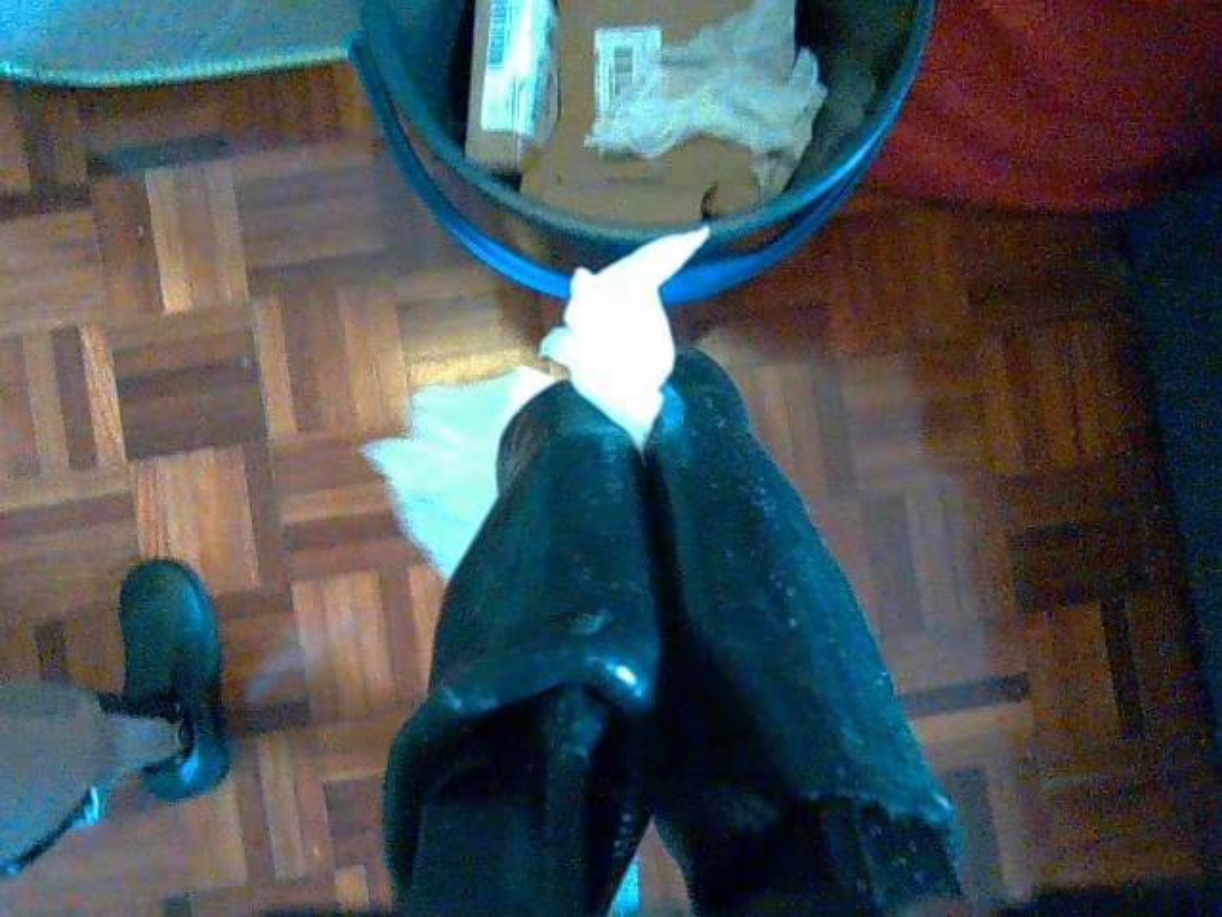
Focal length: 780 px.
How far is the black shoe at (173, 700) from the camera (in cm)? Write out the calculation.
Physical span: about 18.9 cm
Endpoints: (162, 559), (181, 798)
Span in the image = sqrt((181 - 162)^2 + (798 - 559)^2) = 240 px
Distance from the camera = focal length * physical span / span in the image = 780 * 18.9 / 240 = 61.4 cm
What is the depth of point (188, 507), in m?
0.66
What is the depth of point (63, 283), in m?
0.67
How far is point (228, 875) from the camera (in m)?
0.66
